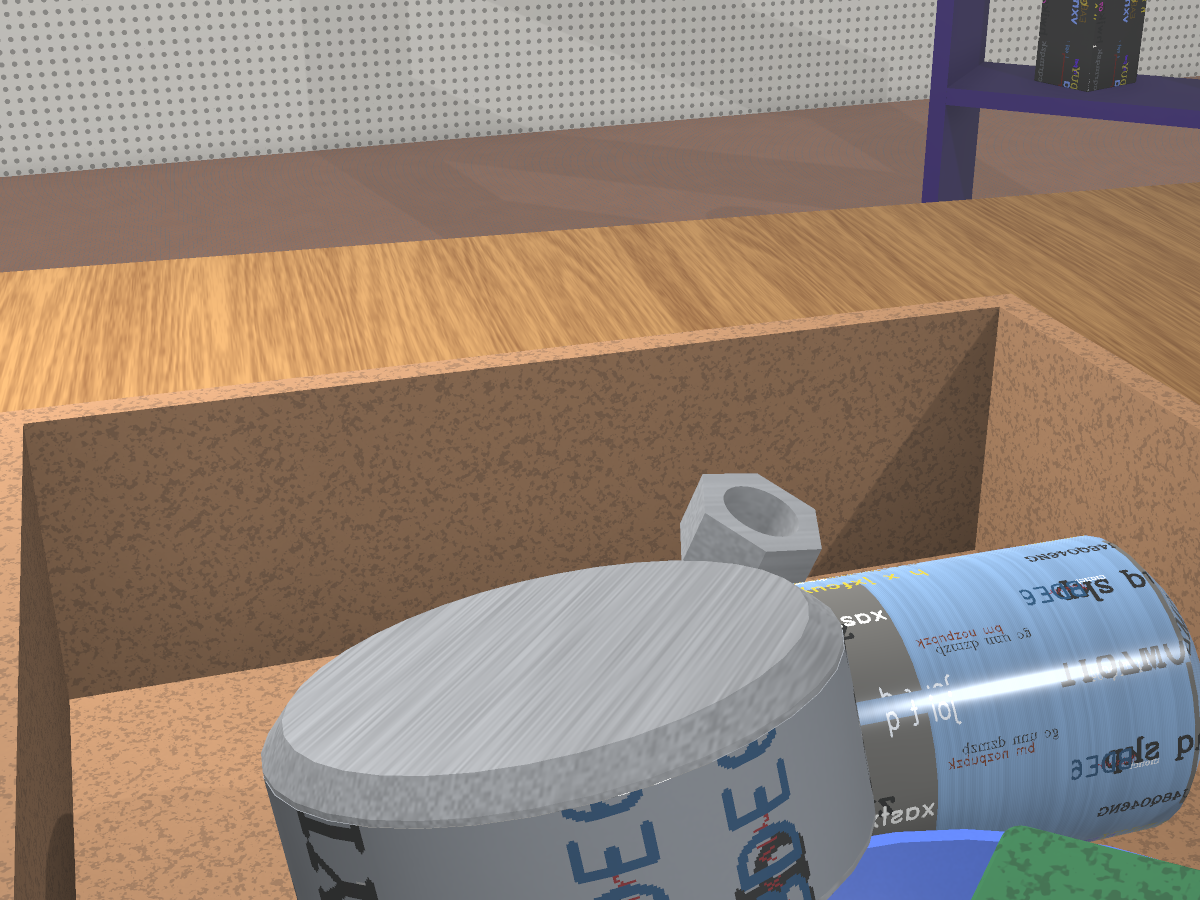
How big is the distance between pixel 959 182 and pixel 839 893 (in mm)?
1585

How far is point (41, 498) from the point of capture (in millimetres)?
365

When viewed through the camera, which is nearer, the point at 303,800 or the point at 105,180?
the point at 303,800

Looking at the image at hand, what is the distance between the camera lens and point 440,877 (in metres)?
0.198

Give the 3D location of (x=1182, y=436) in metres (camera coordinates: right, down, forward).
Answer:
(0.128, -0.003, 0.357)

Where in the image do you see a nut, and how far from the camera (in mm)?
(760, 513), 346 mm

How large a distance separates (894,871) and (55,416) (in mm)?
206

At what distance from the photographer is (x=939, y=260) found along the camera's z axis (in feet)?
2.323

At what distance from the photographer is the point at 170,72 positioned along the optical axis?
11.186 ft

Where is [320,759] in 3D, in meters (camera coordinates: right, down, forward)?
(-0.037, 0.041, 0.212)

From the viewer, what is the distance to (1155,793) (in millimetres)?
310

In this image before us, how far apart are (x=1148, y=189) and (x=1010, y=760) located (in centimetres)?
58.3

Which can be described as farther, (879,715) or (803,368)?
(803,368)

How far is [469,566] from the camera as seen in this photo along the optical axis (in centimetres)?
40.6

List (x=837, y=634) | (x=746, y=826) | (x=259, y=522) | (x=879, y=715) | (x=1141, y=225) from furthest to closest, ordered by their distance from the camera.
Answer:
(x=1141, y=225)
(x=259, y=522)
(x=879, y=715)
(x=837, y=634)
(x=746, y=826)

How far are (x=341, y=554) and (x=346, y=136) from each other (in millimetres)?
3307

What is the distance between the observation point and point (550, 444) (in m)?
0.399

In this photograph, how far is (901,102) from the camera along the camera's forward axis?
3.976m
